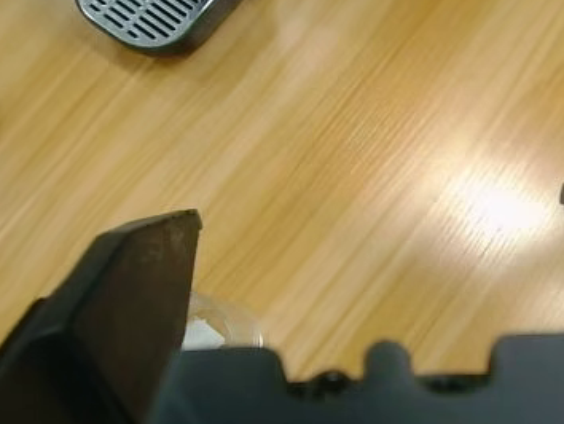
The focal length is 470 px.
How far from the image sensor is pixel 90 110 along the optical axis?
358 mm

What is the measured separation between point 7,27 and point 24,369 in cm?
36.9

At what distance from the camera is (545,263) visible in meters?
0.294

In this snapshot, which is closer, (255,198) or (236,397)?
(236,397)

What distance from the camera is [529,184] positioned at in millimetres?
307

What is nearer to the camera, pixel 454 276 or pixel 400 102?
pixel 454 276

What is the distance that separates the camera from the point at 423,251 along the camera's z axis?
0.308 meters

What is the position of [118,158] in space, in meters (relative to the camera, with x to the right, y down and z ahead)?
(-0.107, -0.035, 0.348)

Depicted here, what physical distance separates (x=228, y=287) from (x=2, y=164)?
172 millimetres

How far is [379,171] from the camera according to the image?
323 millimetres

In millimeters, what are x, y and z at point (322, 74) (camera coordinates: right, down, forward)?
(29, -97, 343)

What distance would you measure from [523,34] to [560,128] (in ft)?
0.247

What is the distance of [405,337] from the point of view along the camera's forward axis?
0.297 meters

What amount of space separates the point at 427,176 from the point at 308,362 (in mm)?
149

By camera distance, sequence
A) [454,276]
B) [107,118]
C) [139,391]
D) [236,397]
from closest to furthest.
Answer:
[236,397] → [139,391] → [454,276] → [107,118]

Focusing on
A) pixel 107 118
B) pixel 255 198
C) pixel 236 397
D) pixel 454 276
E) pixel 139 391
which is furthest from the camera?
pixel 107 118

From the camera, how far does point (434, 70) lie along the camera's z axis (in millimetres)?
333

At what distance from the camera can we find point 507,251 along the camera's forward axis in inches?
11.80

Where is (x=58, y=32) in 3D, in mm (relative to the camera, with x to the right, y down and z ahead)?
(-152, -123, 372)

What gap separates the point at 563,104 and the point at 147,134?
292 mm

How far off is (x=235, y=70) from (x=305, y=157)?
0.079 m

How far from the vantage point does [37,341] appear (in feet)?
0.255
